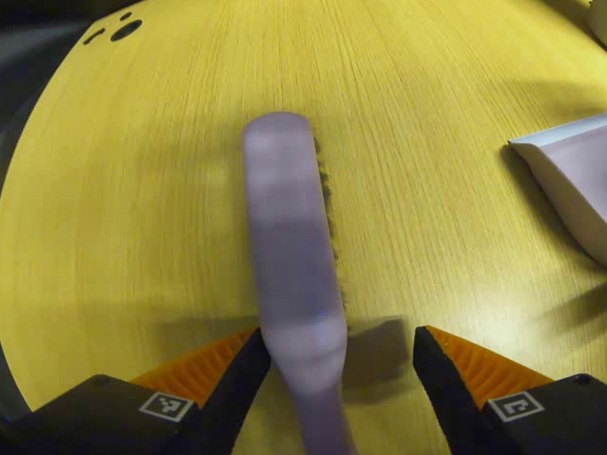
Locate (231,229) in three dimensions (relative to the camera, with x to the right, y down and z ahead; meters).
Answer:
(-0.044, 0.002, 0.184)

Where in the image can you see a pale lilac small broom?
(292, 230)

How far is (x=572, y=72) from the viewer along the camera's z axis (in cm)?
17.9

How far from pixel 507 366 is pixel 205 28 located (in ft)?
1.29

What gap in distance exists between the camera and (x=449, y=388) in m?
0.09

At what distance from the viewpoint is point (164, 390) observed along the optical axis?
8.3 cm

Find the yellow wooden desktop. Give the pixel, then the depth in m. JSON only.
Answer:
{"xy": [182, 134], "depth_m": 0.212}

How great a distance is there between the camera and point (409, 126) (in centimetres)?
18.7

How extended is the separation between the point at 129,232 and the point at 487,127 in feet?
0.88

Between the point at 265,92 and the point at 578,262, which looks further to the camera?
the point at 265,92

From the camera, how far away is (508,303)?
14.5 cm

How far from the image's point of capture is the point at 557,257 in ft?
0.48

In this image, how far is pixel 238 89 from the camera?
21.7 centimetres

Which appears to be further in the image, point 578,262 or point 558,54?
point 558,54

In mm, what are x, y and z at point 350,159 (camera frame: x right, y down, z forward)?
(29, -48, 186)

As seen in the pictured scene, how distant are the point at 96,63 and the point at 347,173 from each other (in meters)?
0.37

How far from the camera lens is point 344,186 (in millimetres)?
181

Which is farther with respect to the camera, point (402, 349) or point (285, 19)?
point (285, 19)

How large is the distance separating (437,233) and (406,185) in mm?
38
